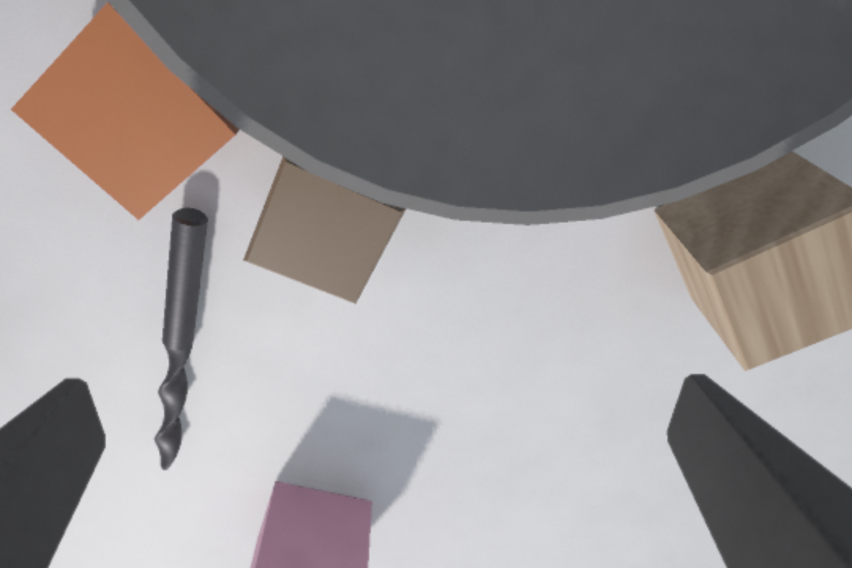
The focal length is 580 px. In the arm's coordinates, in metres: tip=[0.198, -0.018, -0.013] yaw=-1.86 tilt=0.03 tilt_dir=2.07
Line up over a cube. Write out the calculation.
Cube: at (321, 232)
Where the gripper would land: (396, 223)
Gap right in the picture: about -0.017 m
Gap up in the picture: about 0.012 m
Picture right, in the arm's axes = (cos(yaw), sin(yaw)) = (cos(-1.86), sin(-1.86)) = (-0.285, -0.958)
Picture up, in the arm's axes = (-sin(yaw), cos(yaw)) = (0.958, -0.285)
Move = gap right * picture right + gap up * picture up = -0.017 * (-0.285, -0.958) + 0.012 * (0.958, -0.285) = (0.016, 0.013) m
Goal = tip + move = (0.198, -0.018) + (0.016, 0.013) = (0.214, -0.005) m
Distance to move = sqrt(0.016^2 + 0.013^2) = 0.021 m
Lined up before the move (within 0.02 m)? 0.021 >= 0.02, so no
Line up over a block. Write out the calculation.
Block: at (123, 115)
Where the gripper would land: (396, 223)
Gap right in the picture: about -0.055 m
Gap up in the picture: about 0.039 m
Picture right, in the arm's axes = (cos(yaw), sin(yaw)) = (cos(-1.86), sin(-1.86)) = (-0.285, -0.958)
Picture up, in the arm's axes = (-sin(yaw), cos(yaw)) = (0.958, -0.285)
Move = gap right * picture right + gap up * picture up = -0.055 * (-0.285, -0.958) + 0.039 * (0.958, -0.285) = (0.053, 0.042) m
Goal = tip + move = (0.198, -0.018) + (0.053, 0.042) = (0.251, 0.024) m
Distance to move = sqrt(0.053^2 + 0.042^2) = 0.068 m
Lined up before the move (within 0.02 m)? 0.068 >= 0.02, so no
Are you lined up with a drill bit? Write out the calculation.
Drill bit: at (180, 322)
Where the gripper would land: (396, 223)
Gap right in the picture: about -0.064 m
Gap up in the picture: about -0.030 m
Picture right, in the arm's axes = (cos(yaw), sin(yaw)) = (cos(-1.86), sin(-1.86)) = (-0.285, -0.958)
Picture up, in the arm's axes = (-sin(yaw), cos(yaw)) = (0.958, -0.285)
Move = gap right * picture right + gap up * picture up = -0.064 * (-0.285, -0.958) + (-0.030) * (0.958, -0.285) = (-0.010, 0.070) m
Goal = tip + move = (0.198, -0.018) + (-0.010, 0.070) = (0.188, 0.052) m
Distance to move = sqrt((-0.010)^2 + 0.070^2) = 0.071 m
Lined up (within 0.02 m)? 0.071 >= 0.02, so no
